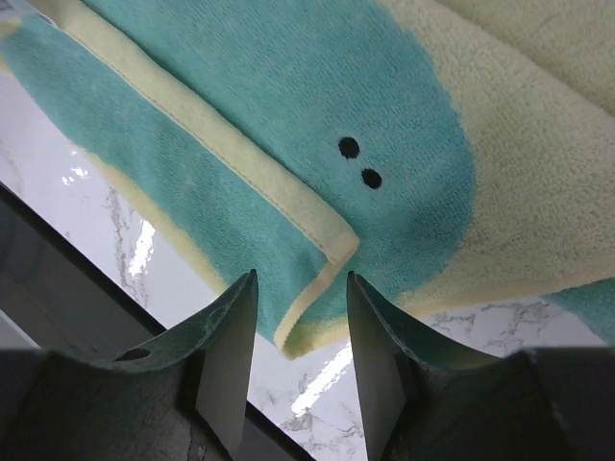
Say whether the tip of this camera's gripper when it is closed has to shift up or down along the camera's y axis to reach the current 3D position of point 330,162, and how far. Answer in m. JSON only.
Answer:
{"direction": "up", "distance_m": 0.048}

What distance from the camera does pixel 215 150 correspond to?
17.0cm

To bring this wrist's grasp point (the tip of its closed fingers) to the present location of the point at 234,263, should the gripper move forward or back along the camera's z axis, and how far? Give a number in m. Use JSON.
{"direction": "forward", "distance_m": 0.036}

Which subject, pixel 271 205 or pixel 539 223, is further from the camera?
pixel 271 205

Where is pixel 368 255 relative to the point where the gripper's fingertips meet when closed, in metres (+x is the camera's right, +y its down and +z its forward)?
(0.028, -0.010, 0.008)

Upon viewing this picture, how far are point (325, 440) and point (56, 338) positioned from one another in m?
0.236

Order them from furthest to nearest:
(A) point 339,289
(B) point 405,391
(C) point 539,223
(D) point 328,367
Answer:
(D) point 328,367 → (A) point 339,289 → (C) point 539,223 → (B) point 405,391

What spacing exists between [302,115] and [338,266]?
0.211 ft

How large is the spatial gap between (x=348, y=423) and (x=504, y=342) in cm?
10.0

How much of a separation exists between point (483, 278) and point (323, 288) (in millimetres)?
67

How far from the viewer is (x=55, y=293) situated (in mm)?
286

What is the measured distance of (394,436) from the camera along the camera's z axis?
0.240 ft

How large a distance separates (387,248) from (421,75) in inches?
2.56

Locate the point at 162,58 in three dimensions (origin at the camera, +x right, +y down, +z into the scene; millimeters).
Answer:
(-65, -78, 168)

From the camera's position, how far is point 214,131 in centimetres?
16.8

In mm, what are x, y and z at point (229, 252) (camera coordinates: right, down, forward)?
(-38, 10, 185)

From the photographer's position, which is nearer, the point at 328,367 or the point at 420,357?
the point at 420,357

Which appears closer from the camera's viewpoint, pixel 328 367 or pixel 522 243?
pixel 522 243

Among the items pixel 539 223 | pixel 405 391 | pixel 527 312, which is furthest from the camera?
pixel 527 312

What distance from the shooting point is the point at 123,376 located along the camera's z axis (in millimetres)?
43

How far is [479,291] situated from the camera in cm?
13.6

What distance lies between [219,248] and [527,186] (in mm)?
133

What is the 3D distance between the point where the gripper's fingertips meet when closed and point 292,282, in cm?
2.6

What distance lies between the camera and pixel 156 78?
0.558 feet

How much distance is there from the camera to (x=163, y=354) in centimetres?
7.4

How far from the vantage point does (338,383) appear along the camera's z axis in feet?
0.660

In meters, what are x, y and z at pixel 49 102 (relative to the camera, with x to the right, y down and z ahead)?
(-0.128, -0.065, 0.186)
